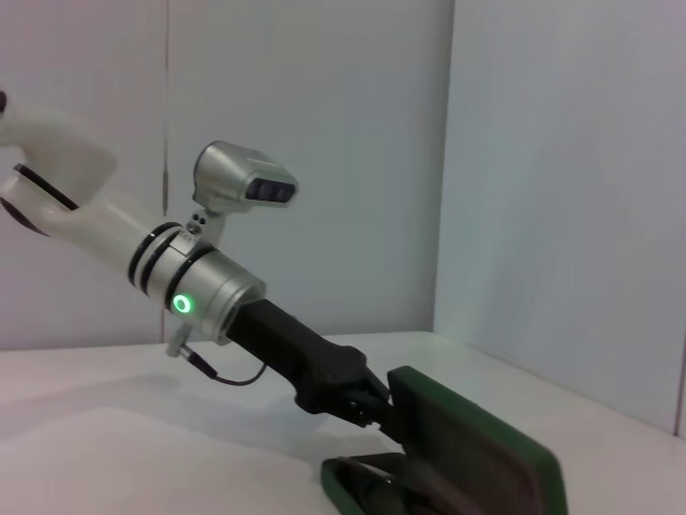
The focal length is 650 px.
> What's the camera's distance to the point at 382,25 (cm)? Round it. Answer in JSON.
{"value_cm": 85}
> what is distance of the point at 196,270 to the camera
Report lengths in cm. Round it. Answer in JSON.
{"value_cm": 49}
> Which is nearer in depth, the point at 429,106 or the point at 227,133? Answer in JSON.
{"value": "point at 227,133"}
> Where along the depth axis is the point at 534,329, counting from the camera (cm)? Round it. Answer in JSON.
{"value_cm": 76}
